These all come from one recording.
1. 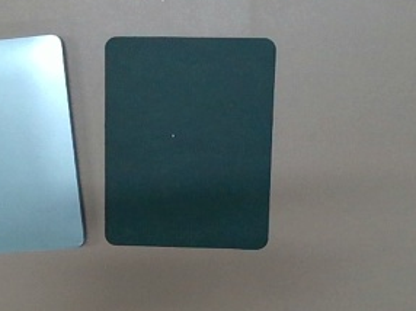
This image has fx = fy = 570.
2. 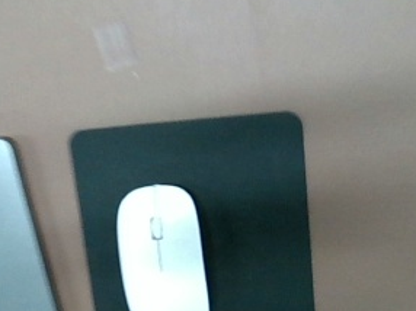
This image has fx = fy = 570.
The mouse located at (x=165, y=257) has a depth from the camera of 39.8 centimetres.
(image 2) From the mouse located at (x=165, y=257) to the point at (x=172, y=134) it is 8.7 centimetres.
